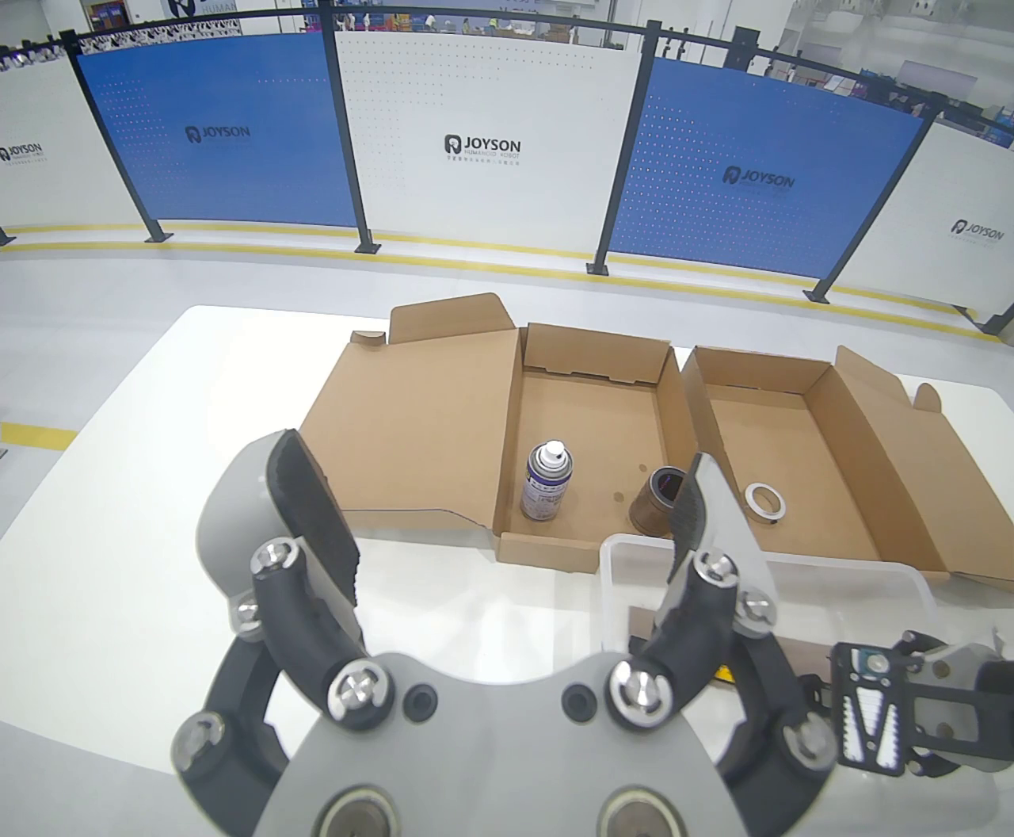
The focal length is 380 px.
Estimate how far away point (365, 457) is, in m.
0.434
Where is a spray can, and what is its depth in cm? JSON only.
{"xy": [547, 483], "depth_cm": 35.8}
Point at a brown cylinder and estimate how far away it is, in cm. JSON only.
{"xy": [657, 499], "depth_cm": 37.4}
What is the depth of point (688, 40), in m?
1.566
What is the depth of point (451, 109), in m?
1.844
